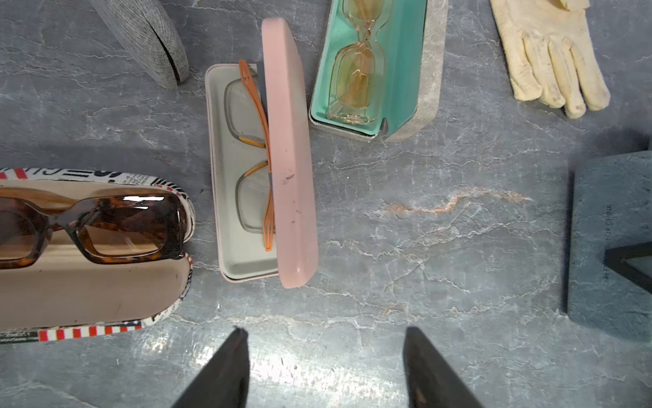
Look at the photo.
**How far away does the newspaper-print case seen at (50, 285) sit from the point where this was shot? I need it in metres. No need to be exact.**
The camera is 0.18 metres from the newspaper-print case seen at (50, 285).

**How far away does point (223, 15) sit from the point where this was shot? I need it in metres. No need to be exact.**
The camera is 0.24 metres from point (223, 15).

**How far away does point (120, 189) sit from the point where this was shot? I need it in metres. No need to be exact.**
The camera is 0.17 metres from point (120, 189).

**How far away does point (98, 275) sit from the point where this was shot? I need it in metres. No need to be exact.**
The camera is 0.19 metres from point (98, 275).

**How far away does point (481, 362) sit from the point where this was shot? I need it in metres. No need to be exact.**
The camera is 0.28 metres from point (481, 362).

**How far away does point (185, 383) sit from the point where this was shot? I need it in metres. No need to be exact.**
The camera is 0.22 metres from point (185, 383).

